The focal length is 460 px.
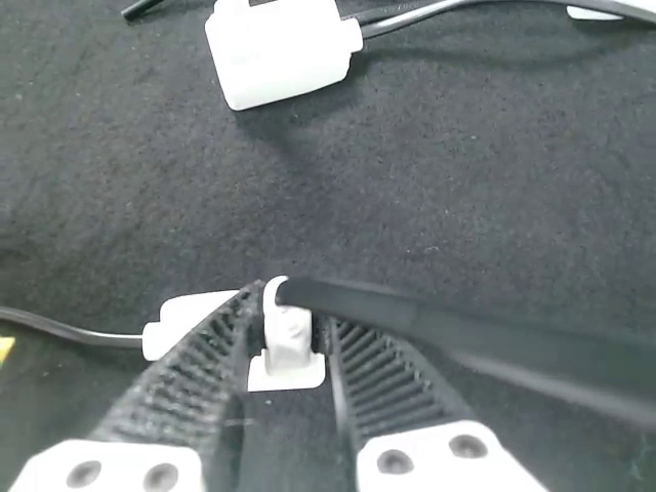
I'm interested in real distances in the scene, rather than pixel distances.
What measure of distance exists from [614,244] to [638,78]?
6.9 centimetres

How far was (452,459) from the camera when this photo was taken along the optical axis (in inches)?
2.85

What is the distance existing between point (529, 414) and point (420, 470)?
0.311 feet

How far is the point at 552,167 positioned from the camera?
0.559 ft

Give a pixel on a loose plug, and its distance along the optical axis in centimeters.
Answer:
[279,60], 16.8 centimeters

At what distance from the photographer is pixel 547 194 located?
6.60 inches

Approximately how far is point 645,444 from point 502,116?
120 millimetres

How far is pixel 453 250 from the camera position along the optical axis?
0.537ft

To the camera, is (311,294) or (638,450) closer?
(311,294)

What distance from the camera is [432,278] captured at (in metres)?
0.161

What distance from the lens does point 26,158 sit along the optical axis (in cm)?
18.1

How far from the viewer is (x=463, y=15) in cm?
19.0

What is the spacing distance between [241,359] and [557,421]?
10.7 centimetres

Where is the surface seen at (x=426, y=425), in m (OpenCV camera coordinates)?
(0.018, 0.032, 0.080)

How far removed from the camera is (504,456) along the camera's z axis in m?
0.073

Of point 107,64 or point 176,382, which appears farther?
point 107,64

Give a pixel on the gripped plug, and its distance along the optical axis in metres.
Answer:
[285, 350], 0.117 metres

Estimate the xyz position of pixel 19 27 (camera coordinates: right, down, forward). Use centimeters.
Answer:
(-12.9, -9.0, 19.8)

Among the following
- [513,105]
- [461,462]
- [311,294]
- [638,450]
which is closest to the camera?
[461,462]
